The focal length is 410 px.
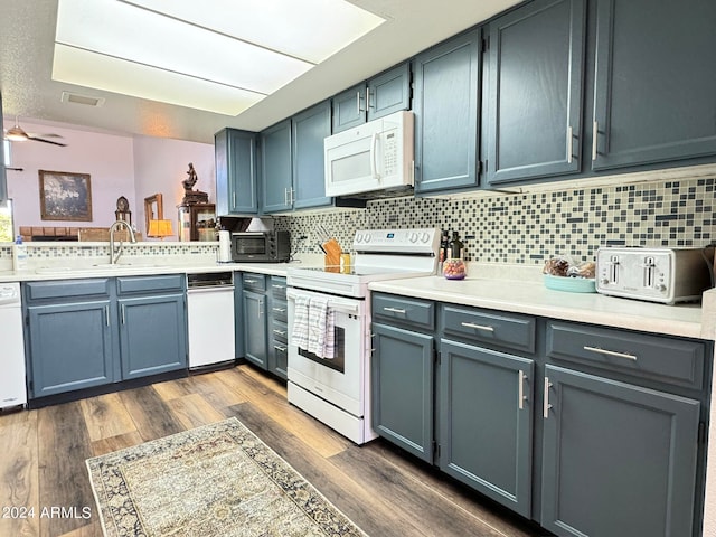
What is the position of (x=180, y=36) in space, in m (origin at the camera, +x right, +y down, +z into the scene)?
(-0.97, -1.26, 2.22)

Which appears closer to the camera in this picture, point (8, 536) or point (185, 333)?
point (8, 536)

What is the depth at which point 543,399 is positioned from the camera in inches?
55.6

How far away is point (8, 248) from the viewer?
2.97 metres

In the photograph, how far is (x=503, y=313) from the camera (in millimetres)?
1504

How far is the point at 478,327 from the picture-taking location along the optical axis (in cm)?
158

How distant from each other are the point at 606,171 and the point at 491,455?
117cm

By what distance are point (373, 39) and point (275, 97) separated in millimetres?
1088

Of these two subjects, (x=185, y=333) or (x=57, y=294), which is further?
(x=185, y=333)

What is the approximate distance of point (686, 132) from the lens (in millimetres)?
1322

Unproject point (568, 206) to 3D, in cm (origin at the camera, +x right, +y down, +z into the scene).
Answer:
(100, -29, 193)

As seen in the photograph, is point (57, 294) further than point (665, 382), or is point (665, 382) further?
point (57, 294)

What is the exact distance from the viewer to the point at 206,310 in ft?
10.9

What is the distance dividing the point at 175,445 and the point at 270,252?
194cm

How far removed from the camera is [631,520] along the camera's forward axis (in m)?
1.21

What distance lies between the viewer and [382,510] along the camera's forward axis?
1654 millimetres

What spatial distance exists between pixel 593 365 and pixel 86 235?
5.52 metres

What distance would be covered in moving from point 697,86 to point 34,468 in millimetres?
3131

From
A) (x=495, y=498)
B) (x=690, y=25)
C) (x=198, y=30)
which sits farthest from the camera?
(x=198, y=30)

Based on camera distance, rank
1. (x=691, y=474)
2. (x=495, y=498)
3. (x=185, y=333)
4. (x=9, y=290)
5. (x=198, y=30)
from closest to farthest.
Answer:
(x=691, y=474) < (x=495, y=498) < (x=198, y=30) < (x=9, y=290) < (x=185, y=333)

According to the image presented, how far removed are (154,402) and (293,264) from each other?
1532 mm

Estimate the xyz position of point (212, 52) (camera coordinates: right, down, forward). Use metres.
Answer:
(-0.86, -1.27, 2.40)

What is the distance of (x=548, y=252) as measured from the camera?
2018mm
